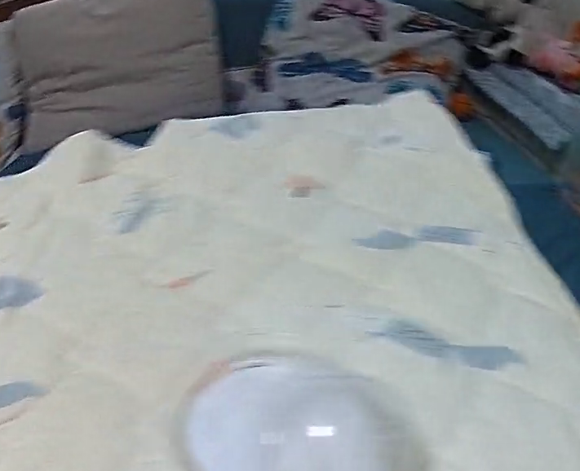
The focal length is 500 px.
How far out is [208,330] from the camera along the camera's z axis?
28.3 cm

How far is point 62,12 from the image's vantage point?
1.265m

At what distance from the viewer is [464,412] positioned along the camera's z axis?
23.0 centimetres

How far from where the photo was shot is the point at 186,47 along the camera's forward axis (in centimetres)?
135.2

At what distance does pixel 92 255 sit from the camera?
34.8 centimetres

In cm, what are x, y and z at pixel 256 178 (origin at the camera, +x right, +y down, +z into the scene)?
(-2.9, -4.8, 42.1)

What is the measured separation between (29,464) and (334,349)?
17.6 cm

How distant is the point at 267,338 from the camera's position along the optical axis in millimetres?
276

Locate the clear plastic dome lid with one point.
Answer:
[303,445]

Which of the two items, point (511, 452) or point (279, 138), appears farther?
point (279, 138)

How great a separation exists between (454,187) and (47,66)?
52.76 inches

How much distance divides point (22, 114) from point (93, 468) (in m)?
1.450

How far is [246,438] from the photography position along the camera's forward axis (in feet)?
0.731

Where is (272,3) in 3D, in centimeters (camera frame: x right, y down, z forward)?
(-8.8, -70.9, 141.6)

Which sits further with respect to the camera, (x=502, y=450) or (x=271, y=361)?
(x=271, y=361)

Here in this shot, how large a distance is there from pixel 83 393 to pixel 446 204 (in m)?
0.298

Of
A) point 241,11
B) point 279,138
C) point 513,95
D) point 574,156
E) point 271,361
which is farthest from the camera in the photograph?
point 241,11

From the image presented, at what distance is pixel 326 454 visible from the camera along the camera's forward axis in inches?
8.43
